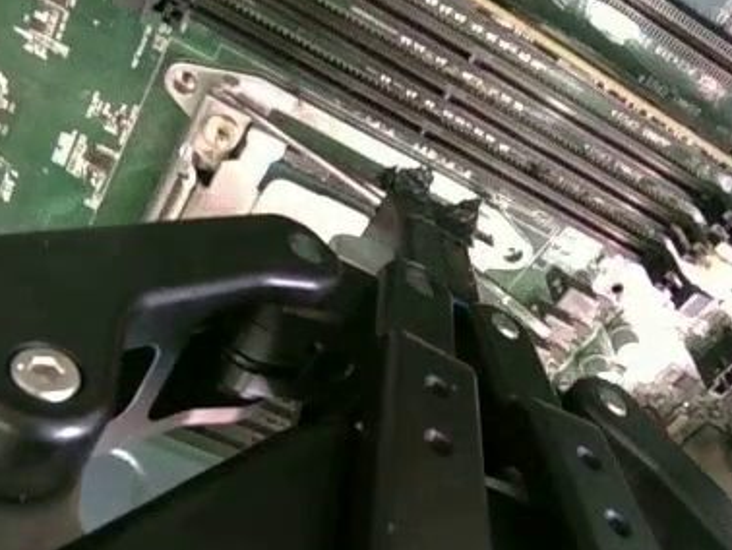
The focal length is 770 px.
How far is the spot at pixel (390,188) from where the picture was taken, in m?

Depth: 0.153 m.

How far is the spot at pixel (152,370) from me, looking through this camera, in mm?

That's 95 mm.

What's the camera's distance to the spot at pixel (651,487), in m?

Roughly 0.103 m.

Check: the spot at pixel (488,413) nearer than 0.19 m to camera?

Yes.

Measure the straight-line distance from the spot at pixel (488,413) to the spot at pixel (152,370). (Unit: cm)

I'd say 4.5 cm.

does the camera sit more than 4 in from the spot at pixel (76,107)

Yes.

